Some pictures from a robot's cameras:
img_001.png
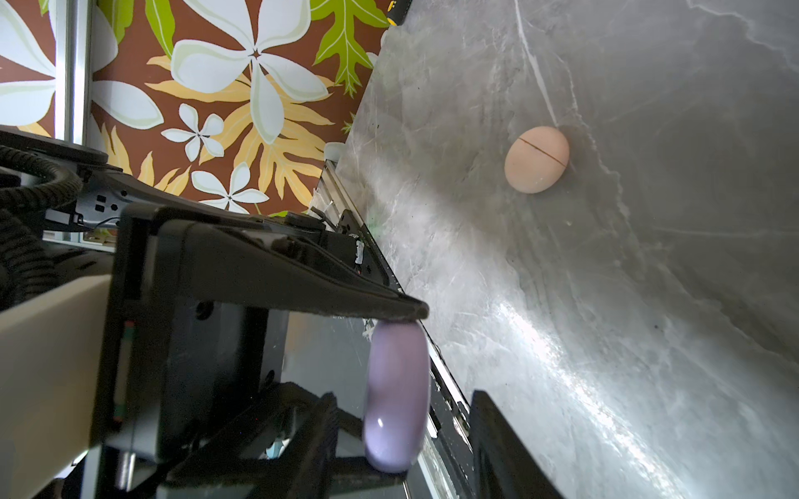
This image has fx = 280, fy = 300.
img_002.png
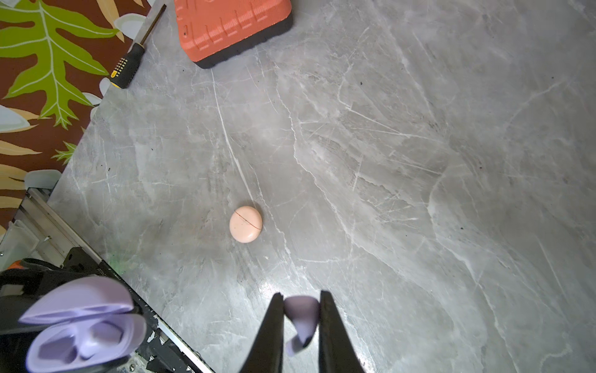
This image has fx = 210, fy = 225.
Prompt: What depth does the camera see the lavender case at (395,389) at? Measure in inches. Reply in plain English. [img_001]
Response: Close to 3.4 in.

